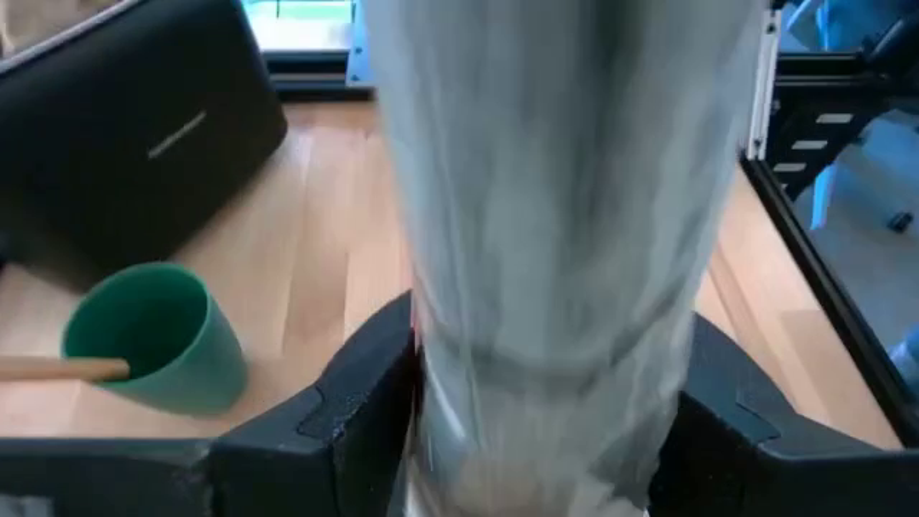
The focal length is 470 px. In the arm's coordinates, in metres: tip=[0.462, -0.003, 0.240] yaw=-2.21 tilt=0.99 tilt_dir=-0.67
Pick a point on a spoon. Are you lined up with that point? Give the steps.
Spoon: pixel (59, 369)
Spot straight below the gripper: (461, 514)
Offset right in the picture ≈ -0.200 m
Offset up in the picture ≈ 0.041 m
Picture right, in the arm's axes = (cos(yaw), sin(yaw)) = (cos(-2.21), sin(-2.21)) = (-0.597, -0.803)
Picture up, in the arm's axes = (-sin(yaw), cos(yaw)) = (0.803, -0.597)
Move = offset right × picture right + offset up × picture up = -0.200 × (-0.597, -0.803) + 0.041 × (0.803, -0.597) = (0.152, 0.136) m
Goal = tip + move = (0.462, -0.003) + (0.152, 0.136) = (0.614, 0.133) m
Length of the move = √(0.152² + 0.136²) = 0.204 m
Lined up (within 0.02 m)? 0.204 ≥ 0.02, so no
